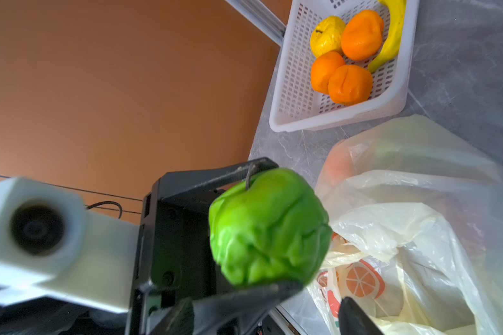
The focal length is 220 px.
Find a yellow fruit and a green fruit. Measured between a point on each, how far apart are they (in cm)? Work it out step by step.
Yellow fruit: pixel (326, 35), depth: about 43.5 cm
Green fruit: pixel (271, 232), depth: about 10.2 cm
Difference in the image plane: about 33.0 cm
Depth difference = 43.5 - 10.2 = 33.3 cm
Straight-line distance = sqrt(difference in the image plane^2 + depth difference^2) = sqrt(33.0^2 + 33.3^2) = 46.9 cm
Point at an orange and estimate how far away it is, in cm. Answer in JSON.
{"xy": [330, 60], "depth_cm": 41.5}
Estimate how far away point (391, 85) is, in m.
0.27
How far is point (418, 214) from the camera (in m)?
0.20
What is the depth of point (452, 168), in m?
0.23
